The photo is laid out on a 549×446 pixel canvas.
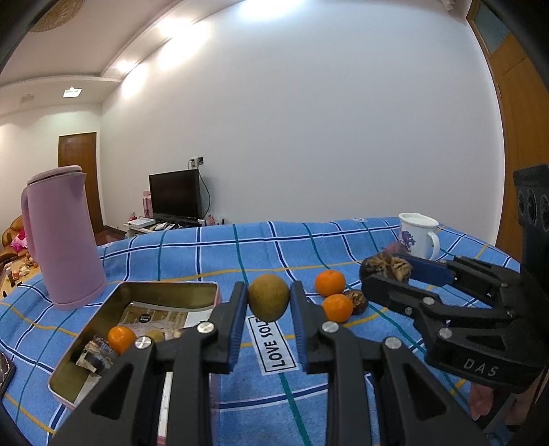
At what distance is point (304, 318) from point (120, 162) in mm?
3484

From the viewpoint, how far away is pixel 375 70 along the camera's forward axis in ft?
3.020

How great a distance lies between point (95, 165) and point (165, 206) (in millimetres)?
2736

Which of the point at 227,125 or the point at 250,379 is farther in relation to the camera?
the point at 227,125

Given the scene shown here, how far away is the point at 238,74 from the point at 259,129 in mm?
569

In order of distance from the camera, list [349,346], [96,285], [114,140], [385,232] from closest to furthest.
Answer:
[349,346], [96,285], [385,232], [114,140]

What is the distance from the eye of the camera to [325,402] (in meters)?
0.132

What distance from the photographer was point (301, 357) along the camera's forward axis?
0.237ft

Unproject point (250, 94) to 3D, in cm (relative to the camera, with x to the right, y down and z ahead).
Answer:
(-14.1, -109.0, 136.5)

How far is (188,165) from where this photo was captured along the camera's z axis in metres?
1.789

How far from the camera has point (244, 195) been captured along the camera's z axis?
5.354ft

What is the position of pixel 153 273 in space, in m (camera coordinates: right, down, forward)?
(-0.210, 0.071, 0.339)

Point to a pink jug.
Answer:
(63,237)

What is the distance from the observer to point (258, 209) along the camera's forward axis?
5.276 feet

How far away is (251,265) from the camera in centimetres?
36.9

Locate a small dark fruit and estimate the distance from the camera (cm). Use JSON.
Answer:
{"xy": [357, 300], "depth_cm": 25.0}

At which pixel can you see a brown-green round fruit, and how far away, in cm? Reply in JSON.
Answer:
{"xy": [268, 297], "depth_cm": 11.4}

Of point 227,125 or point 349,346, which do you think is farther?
point 227,125

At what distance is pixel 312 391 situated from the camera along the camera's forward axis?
14.6 centimetres

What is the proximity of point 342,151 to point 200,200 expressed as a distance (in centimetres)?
122.7

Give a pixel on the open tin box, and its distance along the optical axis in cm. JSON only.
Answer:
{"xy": [103, 309], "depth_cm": 18.0}
